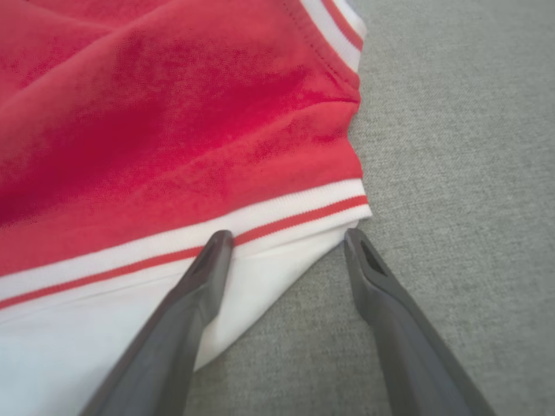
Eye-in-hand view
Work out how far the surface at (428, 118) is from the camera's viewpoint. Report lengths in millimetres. 118 millimetres
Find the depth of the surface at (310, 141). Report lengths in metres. 0.118 metres
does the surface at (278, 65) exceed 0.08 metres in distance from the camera yes
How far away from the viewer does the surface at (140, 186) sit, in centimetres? 11.9 centimetres
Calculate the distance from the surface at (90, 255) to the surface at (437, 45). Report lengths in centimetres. 18.8 centimetres
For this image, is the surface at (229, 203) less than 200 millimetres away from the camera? yes
